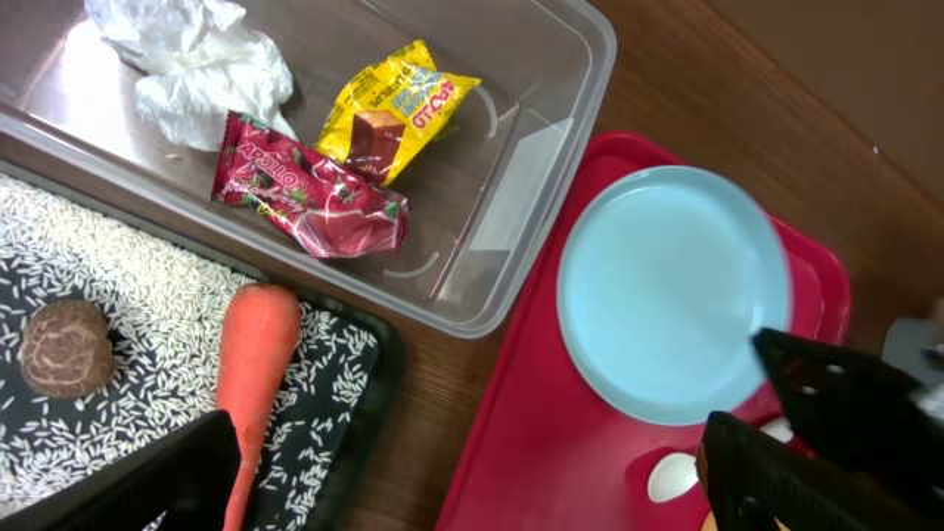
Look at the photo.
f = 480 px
<question>Would pushing the yellow wrapper at (398, 102) toward the gripper mean moving it rightward in the camera's view?</question>
<answer>yes</answer>
<question>With x increasing to the right across the image, is the x-coordinate of the yellow wrapper at (398, 102) less than that of the tissue?</question>
<answer>no</answer>
<question>Should someone behind the camera, looking the same way, grab the tissue with their right or left hand if they want to reach across their body?</question>
<answer>right</answer>
<question>From the point of view of a person staring straight into this camera, is the light blue bowl at (673, 279) toward their left or right?</question>
<answer>left</answer>
